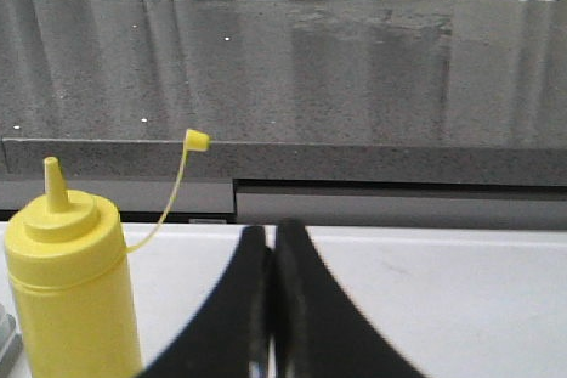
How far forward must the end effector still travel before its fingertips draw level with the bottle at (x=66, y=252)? 15.9 cm more.
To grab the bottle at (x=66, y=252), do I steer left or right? That's left.
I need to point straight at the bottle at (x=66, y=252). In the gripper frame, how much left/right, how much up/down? Move the gripper 10.8 cm to the left and 10.4 cm down.
